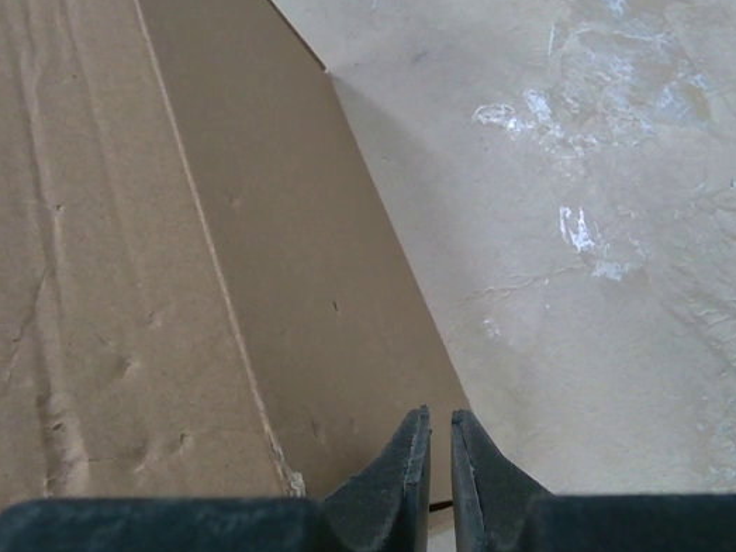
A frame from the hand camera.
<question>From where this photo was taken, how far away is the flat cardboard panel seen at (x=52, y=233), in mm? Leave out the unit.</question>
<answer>141</answer>
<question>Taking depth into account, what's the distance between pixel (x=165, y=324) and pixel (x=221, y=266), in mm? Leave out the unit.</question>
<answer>18</answer>
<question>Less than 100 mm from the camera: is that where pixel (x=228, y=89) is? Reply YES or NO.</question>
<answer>NO</answer>
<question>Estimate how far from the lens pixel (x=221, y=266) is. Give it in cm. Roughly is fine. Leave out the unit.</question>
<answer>14</answer>
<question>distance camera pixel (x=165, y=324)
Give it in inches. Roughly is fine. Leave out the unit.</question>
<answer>5</answer>
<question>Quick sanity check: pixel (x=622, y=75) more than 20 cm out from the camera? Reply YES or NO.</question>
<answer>YES</answer>
